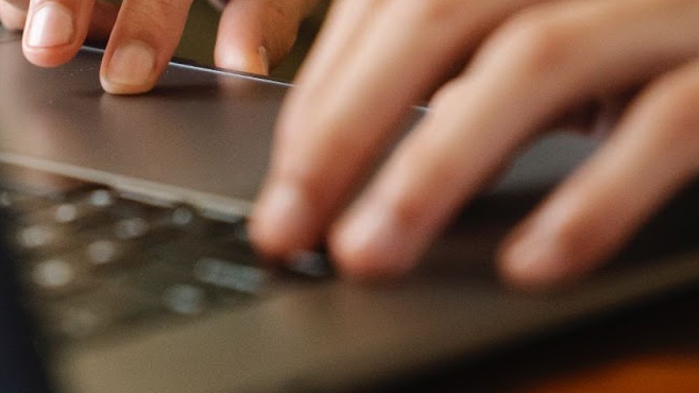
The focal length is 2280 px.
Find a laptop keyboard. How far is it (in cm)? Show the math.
Position in the image: (131, 260)
Edge pixels: (12, 243), (327, 277)
Size in the image = √((327 - 12)² + (277 - 243)²) = 317 px
Physical size ≈ 7.9 cm
Depth = focal length × physical size / size in the image = 2280 × 7.9 / 317 = 56.8 cm
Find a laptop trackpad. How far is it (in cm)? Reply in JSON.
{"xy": [122, 129], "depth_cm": 69.9}
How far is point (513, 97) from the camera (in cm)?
56.5
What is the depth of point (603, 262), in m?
0.570
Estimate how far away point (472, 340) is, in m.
0.532
